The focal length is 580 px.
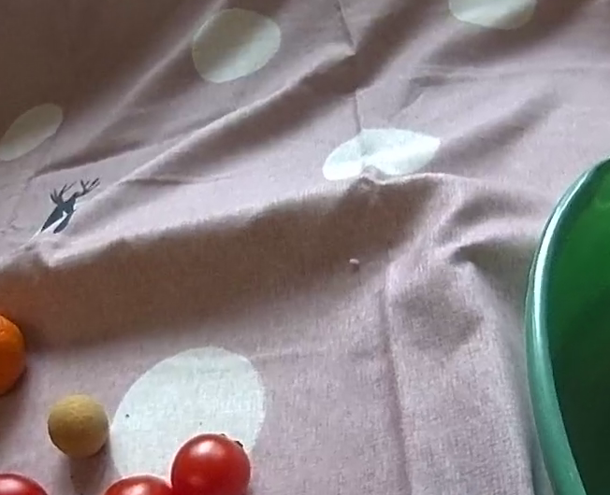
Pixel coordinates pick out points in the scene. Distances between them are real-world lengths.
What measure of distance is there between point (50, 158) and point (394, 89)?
0.257 metres

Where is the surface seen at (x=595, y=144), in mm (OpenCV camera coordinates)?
(168, -67, 301)

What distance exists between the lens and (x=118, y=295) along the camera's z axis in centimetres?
26.7

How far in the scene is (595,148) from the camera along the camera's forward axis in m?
0.298

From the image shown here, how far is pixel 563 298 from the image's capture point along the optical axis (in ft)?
0.552

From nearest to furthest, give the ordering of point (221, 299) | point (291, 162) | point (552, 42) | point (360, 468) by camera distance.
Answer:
point (360, 468) < point (221, 299) < point (291, 162) < point (552, 42)

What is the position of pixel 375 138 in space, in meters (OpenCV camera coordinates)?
(0.043, -0.065, 0.339)

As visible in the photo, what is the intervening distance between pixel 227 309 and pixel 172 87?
8.85 inches

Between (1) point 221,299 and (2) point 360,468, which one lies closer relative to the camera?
(2) point 360,468

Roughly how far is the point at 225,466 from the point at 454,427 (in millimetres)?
78

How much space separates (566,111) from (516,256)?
164 mm

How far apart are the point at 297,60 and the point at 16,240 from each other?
0.754ft

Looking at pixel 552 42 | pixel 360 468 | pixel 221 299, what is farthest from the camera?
pixel 552 42

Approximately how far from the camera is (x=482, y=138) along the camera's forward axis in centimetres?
31.0

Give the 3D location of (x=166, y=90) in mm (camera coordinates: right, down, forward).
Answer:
(-98, -121, 414)

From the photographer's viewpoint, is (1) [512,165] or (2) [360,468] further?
(1) [512,165]

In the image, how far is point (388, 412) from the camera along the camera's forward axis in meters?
0.194

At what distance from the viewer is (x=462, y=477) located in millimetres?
158

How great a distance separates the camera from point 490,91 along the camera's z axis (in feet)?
1.164

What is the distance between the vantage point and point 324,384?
22.0cm

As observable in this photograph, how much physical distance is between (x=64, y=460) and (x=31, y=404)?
0.042m

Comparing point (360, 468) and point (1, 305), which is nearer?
point (360, 468)

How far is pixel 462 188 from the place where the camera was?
0.242 m
